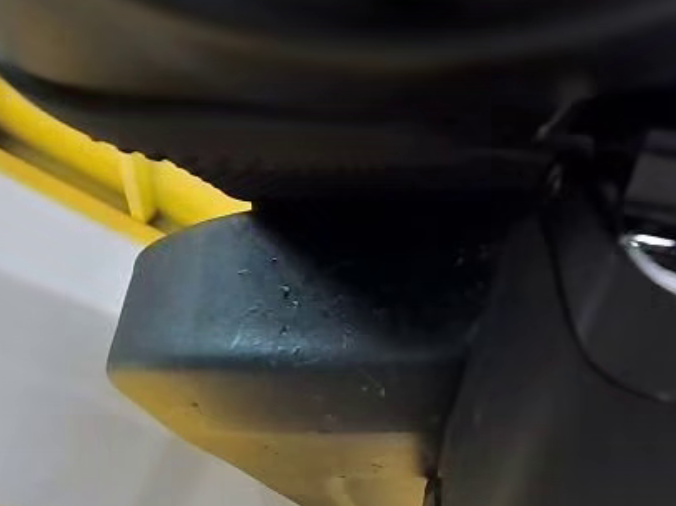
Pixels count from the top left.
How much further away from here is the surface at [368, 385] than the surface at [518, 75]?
1.0 inches
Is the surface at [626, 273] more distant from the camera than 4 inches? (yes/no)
no
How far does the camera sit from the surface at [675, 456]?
2.2 inches
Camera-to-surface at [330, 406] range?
3.3 inches
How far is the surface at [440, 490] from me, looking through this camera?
3.4 inches
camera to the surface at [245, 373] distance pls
3.3 inches
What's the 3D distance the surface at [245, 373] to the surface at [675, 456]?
2.5 inches
